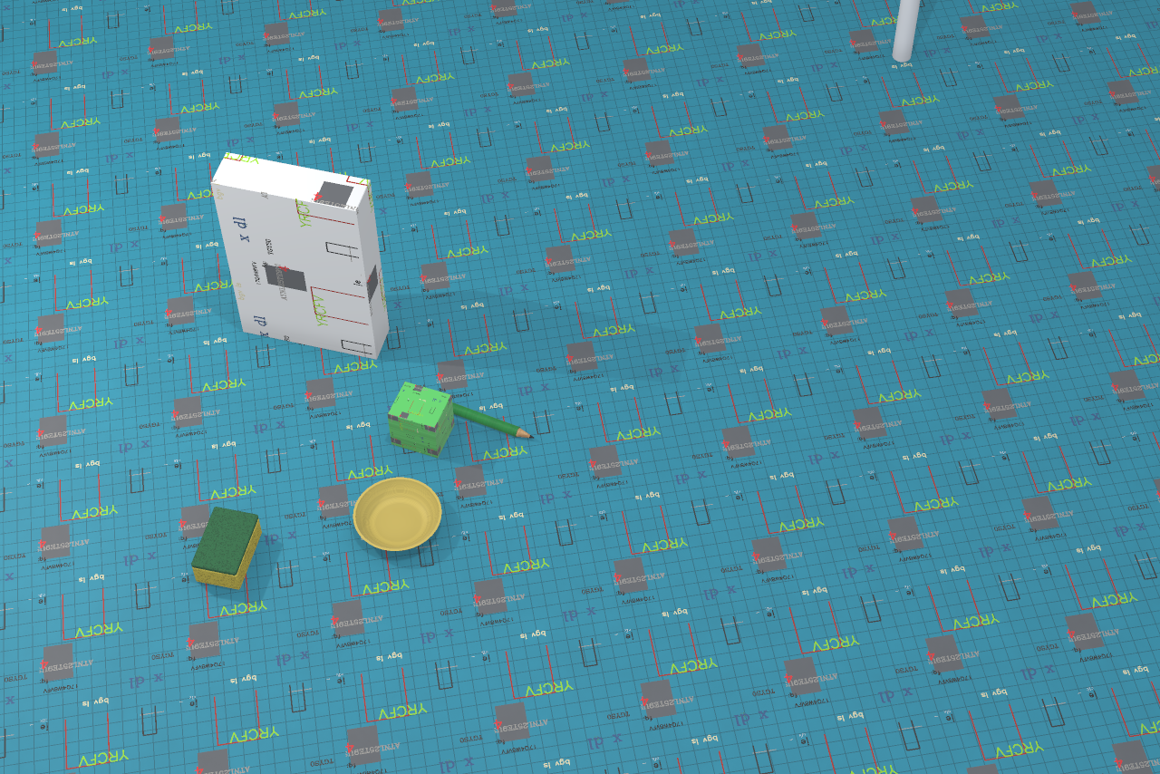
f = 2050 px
Prompt: The point at 498,428 — depth?
A) 4.9 feet
B) 8.7 feet
C) 1.6 feet
D) 2.8 feet
Response: B) 8.7 feet

Prompt: distance camera the box at pixel 420,420
A) 15.4 feet
B) 8.5 feet
Response: B) 8.5 feet

Prompt: Depth estimate for the marker at pixel 489,421, please.
A) 26.0 feet
B) 8.7 feet
C) 12.5 feet
D) 18.0 feet
Response: B) 8.7 feet

Prompt: How far from the camera would you say the sponge at pixel 227,547 is?
A) 2.4 feet
B) 8.2 feet
C) 4.4 feet
Response: B) 8.2 feet

Prompt: how far between the sponge at pixel 227,547 and the point at 752,388
A) 1.2 feet
B) 0.6 feet
C) 4.4 feet
D) 2.3 feet
Response: D) 2.3 feet

Prompt: Of the two, the point at 298,289 and the point at 600,68, which one is farther back?
A) the point at 600,68
B) the point at 298,289
Response: A) the point at 600,68

Prompt: How far into the scene is the point at 350,280, counting from the camera?
A) 8.6 feet
B) 4.2 feet
Response: A) 8.6 feet

